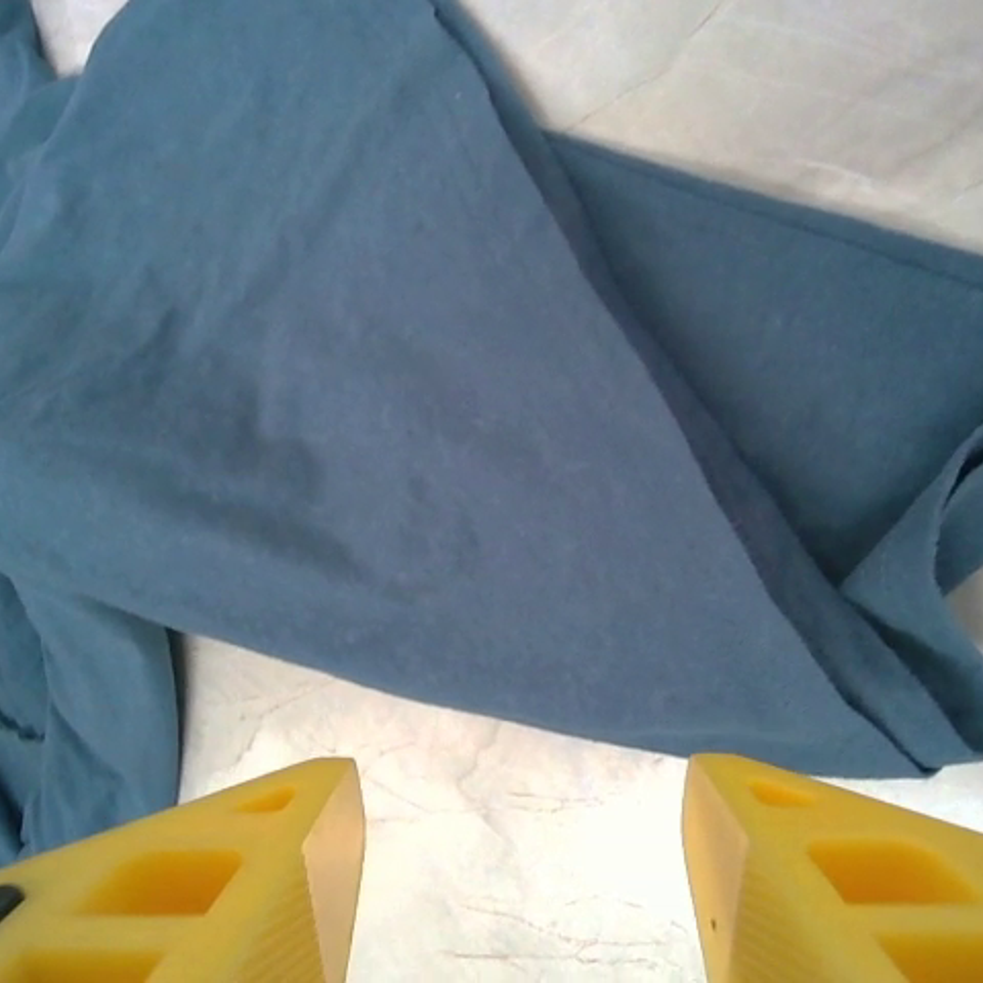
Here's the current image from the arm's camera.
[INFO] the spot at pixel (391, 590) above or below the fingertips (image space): above
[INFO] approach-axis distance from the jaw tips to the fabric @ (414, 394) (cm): 16
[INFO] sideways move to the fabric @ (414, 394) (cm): 3 to the left
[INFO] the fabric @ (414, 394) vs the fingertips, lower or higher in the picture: higher
